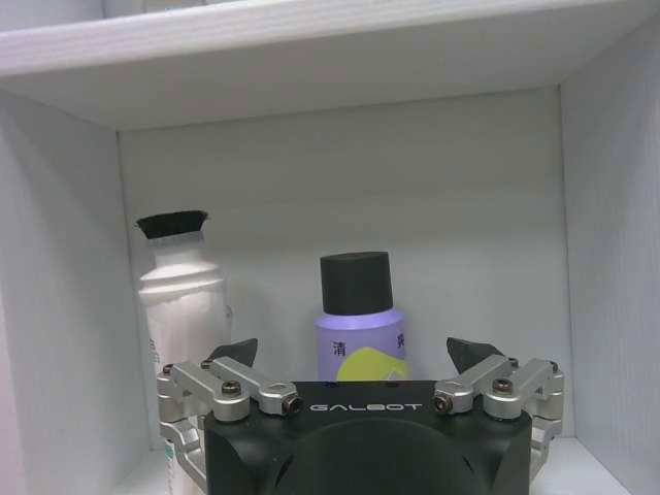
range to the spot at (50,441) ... 0.184m
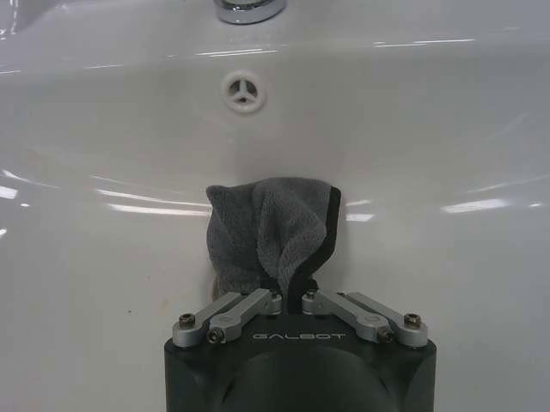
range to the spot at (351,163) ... 0.228m
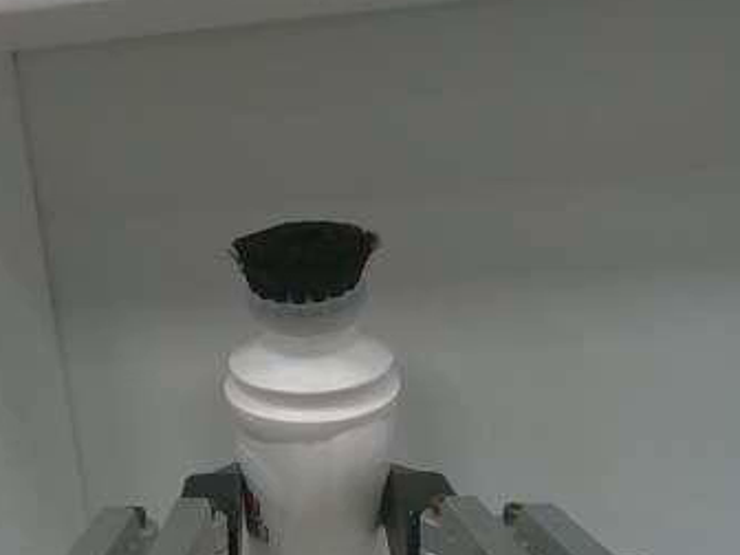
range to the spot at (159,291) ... 0.249m
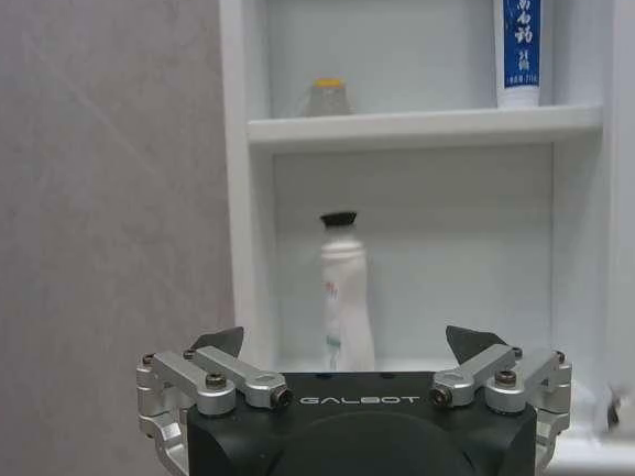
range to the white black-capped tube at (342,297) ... 0.361m
